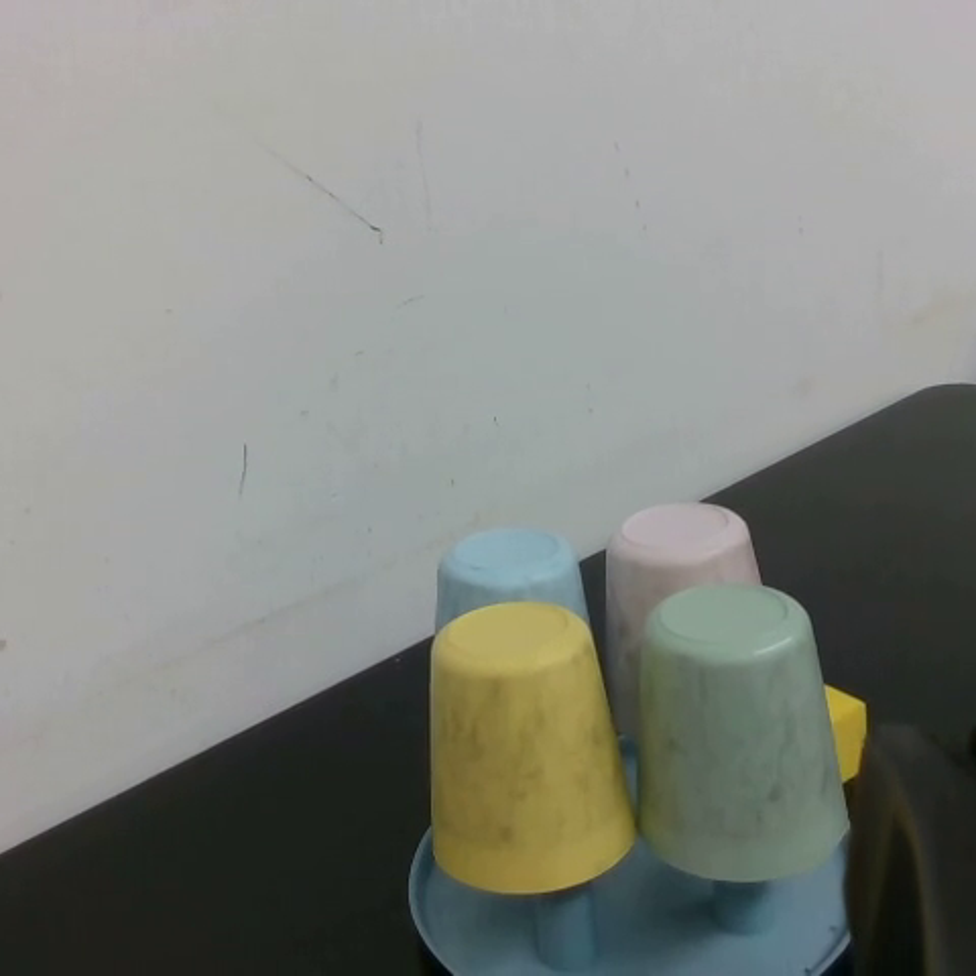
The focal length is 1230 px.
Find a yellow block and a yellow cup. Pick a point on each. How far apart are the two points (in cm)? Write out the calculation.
Yellow block: pixel (848, 710), depth ≈ 57.5 cm
Yellow cup: pixel (533, 818), depth ≈ 38.7 cm
Offset in the image plane ≈ 15.4 cm
Depth offset = 57.5 - 38.7 = 18.8 cm
Total distance = √(offset in the image plane² + depth offset²) = √(15.4² + 18.8²) = 24.3 cm
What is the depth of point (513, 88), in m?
0.703
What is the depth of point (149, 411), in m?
0.602
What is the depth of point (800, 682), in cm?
39.5
